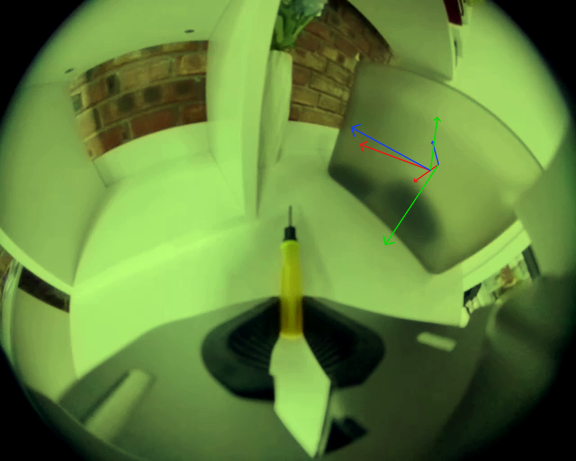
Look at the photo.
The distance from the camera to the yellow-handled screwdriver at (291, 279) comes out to 0.11 metres.
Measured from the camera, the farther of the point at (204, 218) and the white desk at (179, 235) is the point at (204, 218).
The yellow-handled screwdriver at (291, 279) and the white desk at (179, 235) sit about 0.13 metres from each other.
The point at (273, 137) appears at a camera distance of 0.22 metres.
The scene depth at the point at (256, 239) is 0.15 metres.
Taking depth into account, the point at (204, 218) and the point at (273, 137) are 0.18 metres apart.
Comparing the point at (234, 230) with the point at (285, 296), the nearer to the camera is the point at (285, 296).
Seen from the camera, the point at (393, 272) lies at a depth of 0.16 metres.
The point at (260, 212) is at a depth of 0.18 metres.
